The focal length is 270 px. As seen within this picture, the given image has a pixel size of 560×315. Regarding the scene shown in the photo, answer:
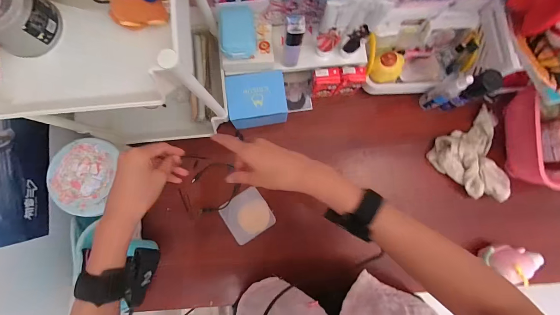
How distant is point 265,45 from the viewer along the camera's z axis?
51.0cm

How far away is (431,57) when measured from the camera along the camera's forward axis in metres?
0.61

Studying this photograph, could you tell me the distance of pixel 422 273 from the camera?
0.29 meters

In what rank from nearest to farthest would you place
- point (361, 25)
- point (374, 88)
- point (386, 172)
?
point (361, 25)
point (374, 88)
point (386, 172)

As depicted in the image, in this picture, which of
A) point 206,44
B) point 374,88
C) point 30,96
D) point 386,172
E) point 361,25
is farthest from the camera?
point 386,172

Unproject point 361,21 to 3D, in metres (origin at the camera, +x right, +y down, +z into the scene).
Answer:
(0.136, -0.227, 0.449)

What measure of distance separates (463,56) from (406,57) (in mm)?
124

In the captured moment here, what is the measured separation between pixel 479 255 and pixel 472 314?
16.78 inches

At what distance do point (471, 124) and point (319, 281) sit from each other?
19.69 inches

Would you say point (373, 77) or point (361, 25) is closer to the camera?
point (361, 25)

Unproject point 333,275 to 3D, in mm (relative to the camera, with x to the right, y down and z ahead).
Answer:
(110, 242, 553)

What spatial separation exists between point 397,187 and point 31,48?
739 millimetres

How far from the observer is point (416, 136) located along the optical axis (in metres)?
0.66

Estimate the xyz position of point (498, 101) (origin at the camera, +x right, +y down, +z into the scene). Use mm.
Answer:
(530, -135, 651)

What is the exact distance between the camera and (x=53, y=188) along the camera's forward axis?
454mm

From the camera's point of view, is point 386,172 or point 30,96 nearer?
point 30,96

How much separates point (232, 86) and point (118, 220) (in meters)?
0.32

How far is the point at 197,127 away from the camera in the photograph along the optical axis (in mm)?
615

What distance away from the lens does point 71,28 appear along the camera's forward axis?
0.39 m

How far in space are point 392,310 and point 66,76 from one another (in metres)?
0.60

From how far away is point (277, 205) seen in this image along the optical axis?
632 millimetres

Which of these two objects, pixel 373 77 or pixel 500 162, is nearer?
pixel 373 77

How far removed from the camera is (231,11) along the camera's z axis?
18.92 inches
